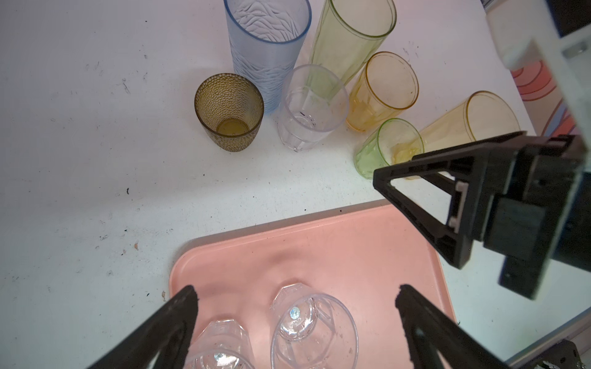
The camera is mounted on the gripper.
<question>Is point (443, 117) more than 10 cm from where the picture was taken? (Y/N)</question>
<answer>Y</answer>
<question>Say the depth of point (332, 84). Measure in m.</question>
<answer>0.267 m or so.</answer>
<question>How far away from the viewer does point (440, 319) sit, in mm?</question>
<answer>Approximately 68 mm.</answer>
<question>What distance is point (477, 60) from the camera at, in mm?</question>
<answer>Its depth is about 482 mm.</answer>
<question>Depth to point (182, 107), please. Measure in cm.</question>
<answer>Its depth is about 29.3 cm.</answer>
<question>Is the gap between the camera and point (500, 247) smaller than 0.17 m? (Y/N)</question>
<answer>Y</answer>
